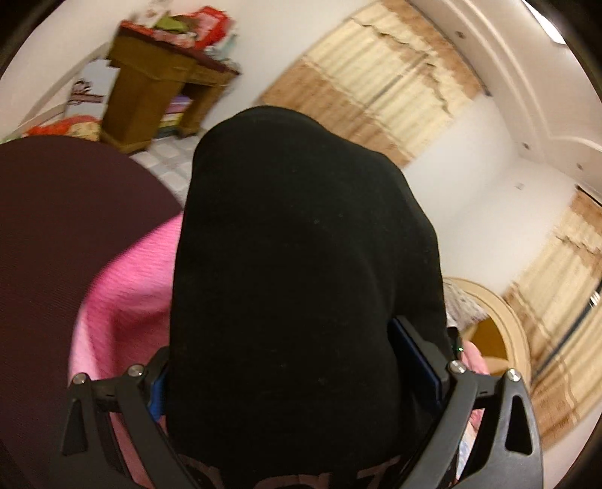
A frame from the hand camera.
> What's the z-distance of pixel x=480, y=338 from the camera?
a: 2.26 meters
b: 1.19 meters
b: 1.19 meters
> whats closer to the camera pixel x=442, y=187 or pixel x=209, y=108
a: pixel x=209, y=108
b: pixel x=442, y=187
a: pixel x=209, y=108
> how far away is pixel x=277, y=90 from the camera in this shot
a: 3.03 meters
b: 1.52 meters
b: 1.52 meters
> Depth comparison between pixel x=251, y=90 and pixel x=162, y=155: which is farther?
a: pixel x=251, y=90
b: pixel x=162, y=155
a: pixel x=251, y=90
